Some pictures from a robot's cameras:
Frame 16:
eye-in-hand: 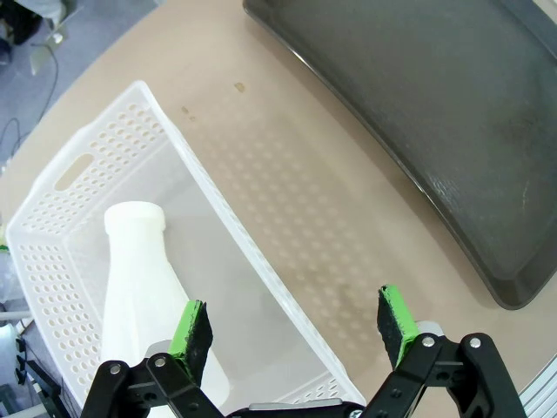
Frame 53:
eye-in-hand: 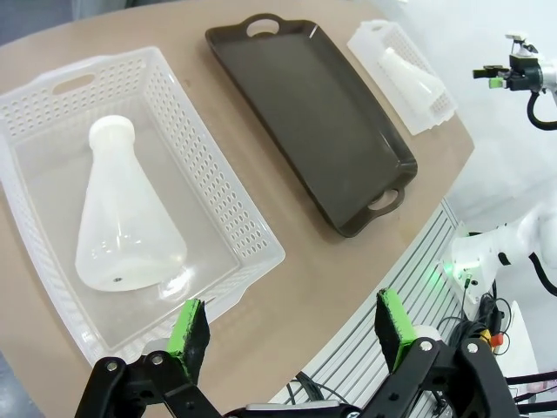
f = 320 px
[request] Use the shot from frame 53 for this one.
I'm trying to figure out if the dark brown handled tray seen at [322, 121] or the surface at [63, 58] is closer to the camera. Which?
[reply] surface at [63, 58]
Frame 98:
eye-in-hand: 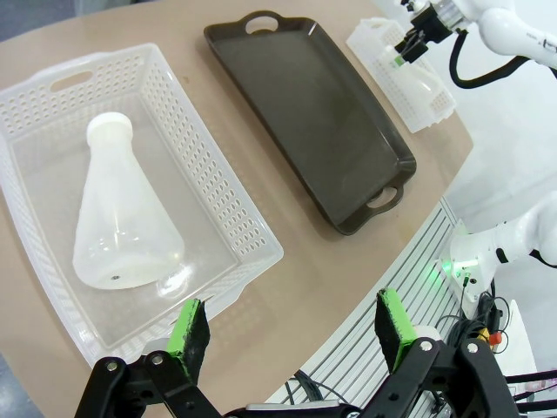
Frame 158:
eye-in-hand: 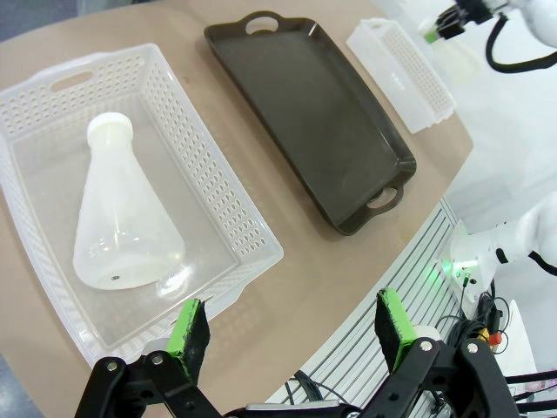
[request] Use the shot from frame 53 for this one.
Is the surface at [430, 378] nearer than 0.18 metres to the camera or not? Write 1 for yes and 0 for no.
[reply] 1
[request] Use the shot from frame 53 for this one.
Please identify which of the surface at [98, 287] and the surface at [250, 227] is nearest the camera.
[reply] surface at [98, 287]
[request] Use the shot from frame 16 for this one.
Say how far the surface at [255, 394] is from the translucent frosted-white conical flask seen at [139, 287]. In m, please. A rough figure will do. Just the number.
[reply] 0.14
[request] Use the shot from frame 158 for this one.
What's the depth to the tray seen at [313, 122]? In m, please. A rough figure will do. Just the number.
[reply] 0.50
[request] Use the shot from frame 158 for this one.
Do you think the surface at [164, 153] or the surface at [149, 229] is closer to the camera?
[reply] surface at [149, 229]
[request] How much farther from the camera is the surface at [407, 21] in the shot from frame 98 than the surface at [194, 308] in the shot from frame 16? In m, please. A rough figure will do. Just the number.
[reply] 1.12
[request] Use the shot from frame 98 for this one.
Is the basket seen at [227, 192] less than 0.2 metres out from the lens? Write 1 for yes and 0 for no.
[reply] 0
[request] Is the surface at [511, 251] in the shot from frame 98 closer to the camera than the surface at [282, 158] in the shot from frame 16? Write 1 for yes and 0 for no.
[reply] 0
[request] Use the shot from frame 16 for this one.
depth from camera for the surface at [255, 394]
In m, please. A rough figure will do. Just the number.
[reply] 0.25
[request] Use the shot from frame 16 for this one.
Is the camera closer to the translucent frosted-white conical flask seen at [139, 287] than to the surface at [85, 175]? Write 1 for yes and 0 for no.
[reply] 1
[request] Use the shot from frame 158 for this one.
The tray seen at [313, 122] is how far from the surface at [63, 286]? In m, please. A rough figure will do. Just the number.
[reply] 0.43
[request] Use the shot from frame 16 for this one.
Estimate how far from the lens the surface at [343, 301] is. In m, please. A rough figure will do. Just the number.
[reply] 0.25
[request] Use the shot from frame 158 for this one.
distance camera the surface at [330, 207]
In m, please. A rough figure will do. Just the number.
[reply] 0.46
